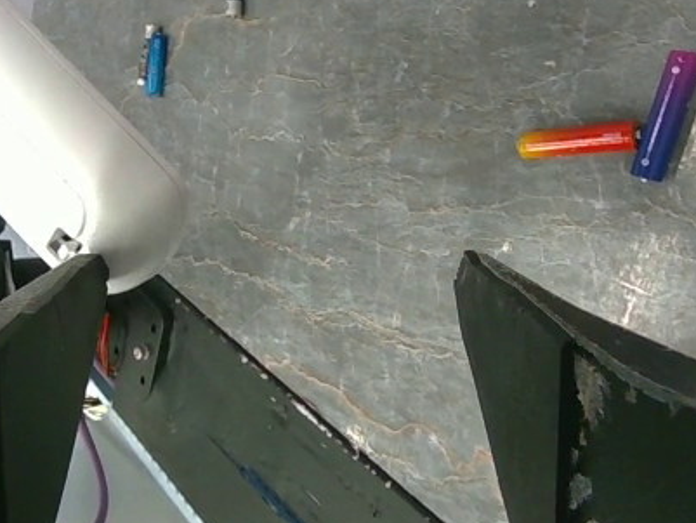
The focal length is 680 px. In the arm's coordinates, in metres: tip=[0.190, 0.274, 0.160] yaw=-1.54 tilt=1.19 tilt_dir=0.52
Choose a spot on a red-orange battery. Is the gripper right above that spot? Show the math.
Red-orange battery: pixel (620, 136)
Spot straight below the gripper: (588, 251)
Error right in the image ≈ 0.018 m
Error up in the image ≈ 0.039 m
Image right, in the arm's axes = (cos(yaw), sin(yaw)) = (cos(-1.54), sin(-1.54)) = (0.031, -1.000)
Image up, in the arm's axes = (-sin(yaw), cos(yaw)) = (1.000, 0.031)
Move = error right * image right + error up * image up = 0.018 * (0.031, -1.000) + 0.039 * (1.000, 0.031) = (0.040, -0.017) m
Target = tip + move = (0.190, 0.274) + (0.040, -0.017) = (0.230, 0.257) m
Length of the move = sqrt(0.040^2 + (-0.017)^2) = 0.043 m
Lined up (within 0.02 m)? 0.043 >= 0.02, so no
